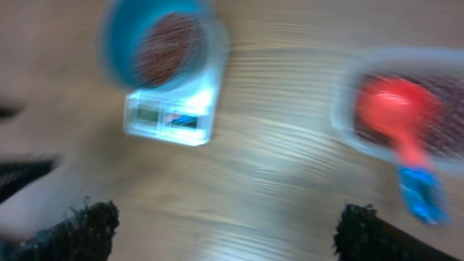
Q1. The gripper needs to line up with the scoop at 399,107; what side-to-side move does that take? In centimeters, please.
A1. right by 19.0 centimeters

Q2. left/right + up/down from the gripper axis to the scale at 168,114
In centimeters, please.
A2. left by 10.6 centimeters and down by 7.2 centimeters

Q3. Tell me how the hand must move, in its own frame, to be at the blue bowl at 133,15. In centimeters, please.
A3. left by 15.2 centimeters, up by 8.1 centimeters and forward by 32.7 centimeters

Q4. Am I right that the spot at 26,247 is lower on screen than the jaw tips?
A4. yes

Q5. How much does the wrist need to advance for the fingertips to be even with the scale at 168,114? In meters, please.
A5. 0.299 meters

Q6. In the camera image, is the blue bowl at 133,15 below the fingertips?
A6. no

